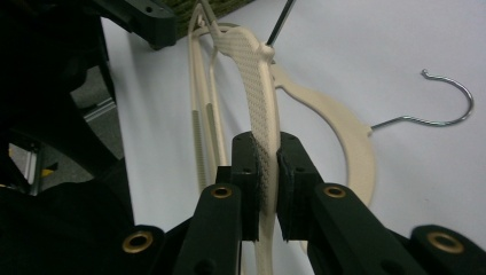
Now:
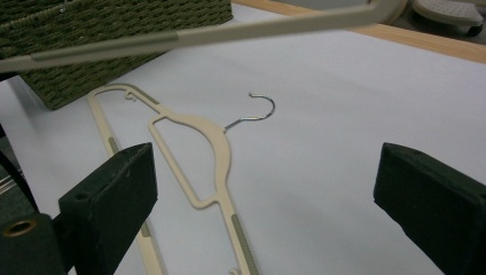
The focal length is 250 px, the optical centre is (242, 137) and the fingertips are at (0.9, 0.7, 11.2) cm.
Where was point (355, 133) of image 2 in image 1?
out of view
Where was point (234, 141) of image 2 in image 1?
[384, 153]
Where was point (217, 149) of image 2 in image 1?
[352, 158]
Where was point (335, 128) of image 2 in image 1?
out of view
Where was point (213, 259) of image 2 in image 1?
out of view
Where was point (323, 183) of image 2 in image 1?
out of view
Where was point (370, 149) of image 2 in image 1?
out of view
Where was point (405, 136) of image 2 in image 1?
out of view
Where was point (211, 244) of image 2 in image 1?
out of view
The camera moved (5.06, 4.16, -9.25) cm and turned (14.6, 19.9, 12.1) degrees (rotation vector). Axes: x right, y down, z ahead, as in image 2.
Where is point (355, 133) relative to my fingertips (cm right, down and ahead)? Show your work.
Same point in image 1: out of view, so can't triangulate
Estimated depth ~ 27.1 cm
Right of the camera ~ 12.4 cm
Down from the camera ~ -0.4 cm
From the fingertips = (right, down, depth) - fingertips = (12.4, -0.4, 27.1) - (0.9, 0.7, 11.2) = (11.5, -1.1, 15.9) cm
Between the fingers? no
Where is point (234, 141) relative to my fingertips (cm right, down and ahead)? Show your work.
Same point in image 1: (384, 153)
Lens distortion: small
Without the rotation = (384, 153) rotated by (-14.6, -19.9, -12.1) degrees = (294, 194)
Shift in x = 294 - 234 = 60 px
Pixels from centre = 294 - 242 = 52 px
Depth = (focal length * move right - pixels from centre * move ahead) / shift = (250 * 5.06 - 52 * (-9.25)) / 60 = (1265 - (-481)) / 60 = 1746 / 60 = 29.1 cm
Right of the camera = (x - centre x) * depth / focal length = (234 - 242) * 29.1 / 250 = -0.9 cm
Down from the camera = (y - centre y) * depth / focal length = (141 - 137) * 29.1 / 250 = 0.5 cm
From the fingertips = (right, down, depth) - fingertips = (-0.9, 0.5, 29.1) - (0.9, 0.7, 11.2) = (-1.8, -0.2, 17.9) cm
Between the fingers? no
